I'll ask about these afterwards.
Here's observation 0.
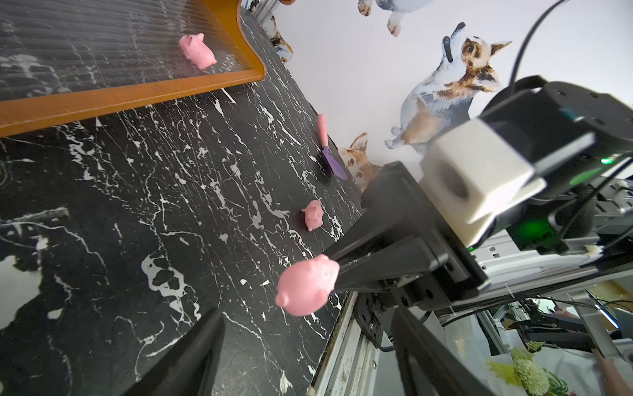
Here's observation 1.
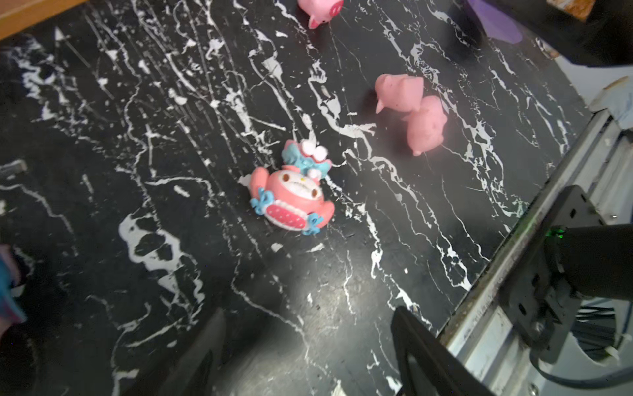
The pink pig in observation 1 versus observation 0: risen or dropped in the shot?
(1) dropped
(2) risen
2
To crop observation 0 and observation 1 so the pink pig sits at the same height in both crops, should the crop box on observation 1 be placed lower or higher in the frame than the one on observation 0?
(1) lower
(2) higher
2
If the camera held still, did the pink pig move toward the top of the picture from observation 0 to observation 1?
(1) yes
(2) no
1
